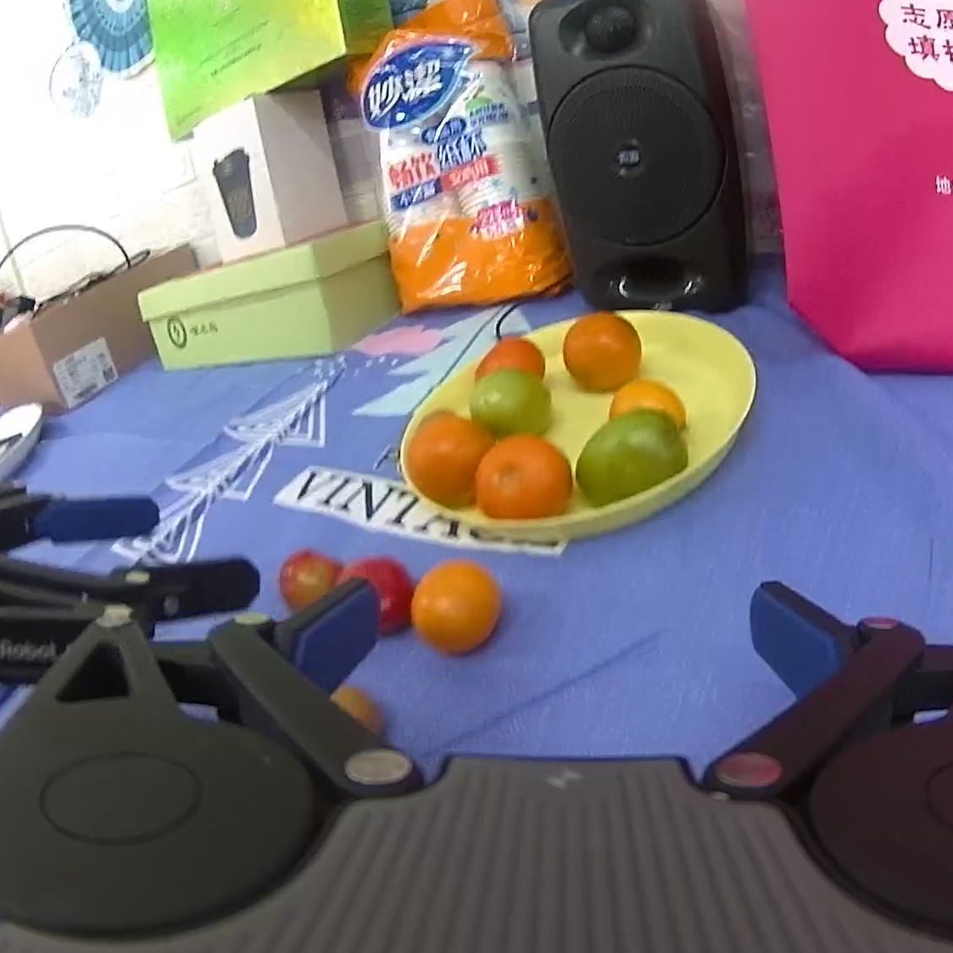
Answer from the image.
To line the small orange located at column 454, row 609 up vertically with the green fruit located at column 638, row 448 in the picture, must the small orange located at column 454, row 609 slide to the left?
no
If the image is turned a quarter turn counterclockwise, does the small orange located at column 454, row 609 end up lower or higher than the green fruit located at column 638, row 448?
lower
